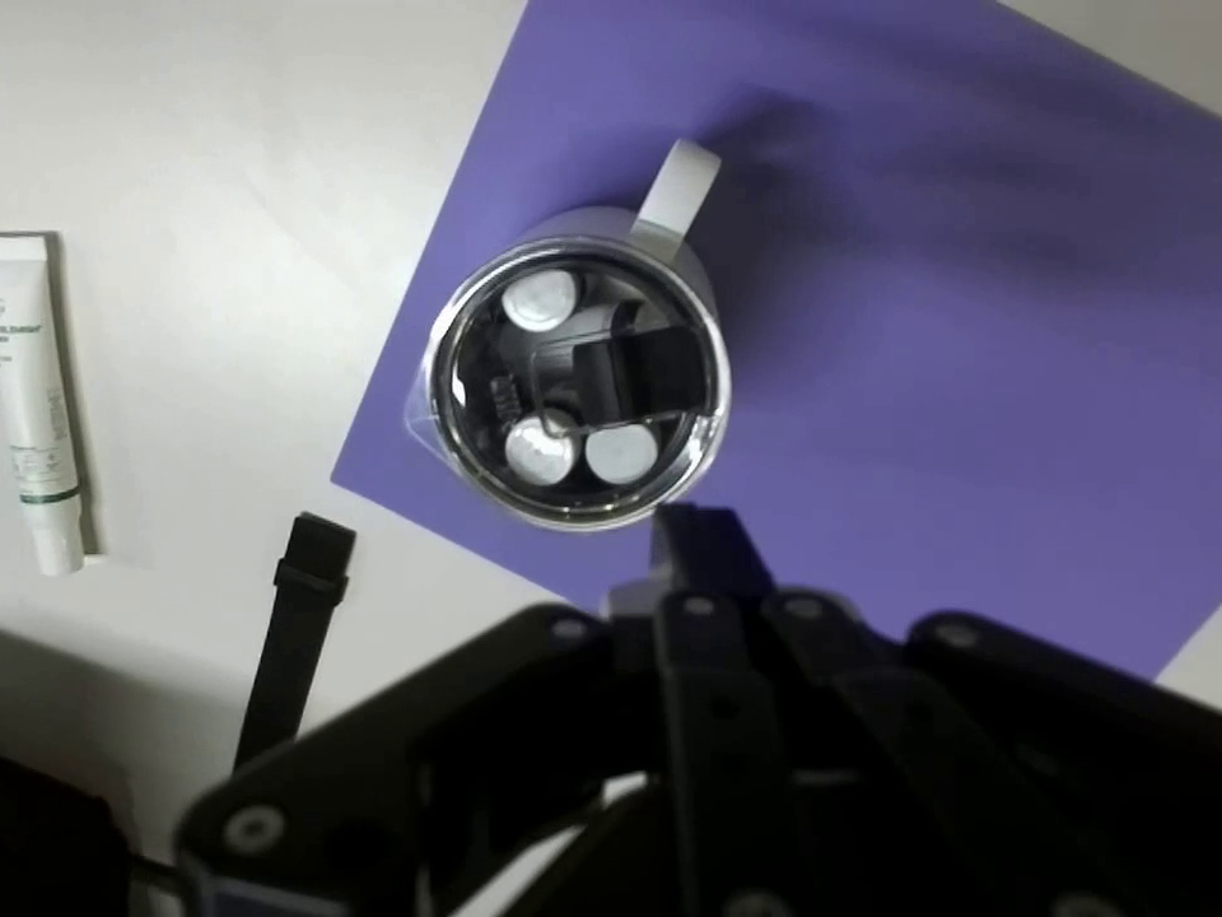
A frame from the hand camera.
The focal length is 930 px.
Prompt: Please tell me how long the white tube is. Measure in centimetres. Answer in JSON.
Response: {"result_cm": 14.4}

